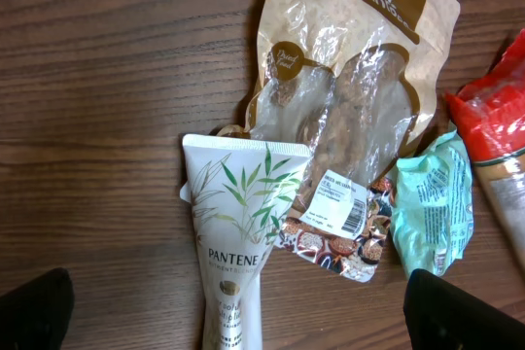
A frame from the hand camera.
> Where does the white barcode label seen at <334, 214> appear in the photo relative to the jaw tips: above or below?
above
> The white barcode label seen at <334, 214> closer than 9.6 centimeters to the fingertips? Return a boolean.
false
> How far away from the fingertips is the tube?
11.0 centimeters
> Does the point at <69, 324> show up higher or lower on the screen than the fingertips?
lower
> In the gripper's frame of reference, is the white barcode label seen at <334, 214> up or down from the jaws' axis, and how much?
4.8 centimeters down
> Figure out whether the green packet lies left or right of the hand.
right
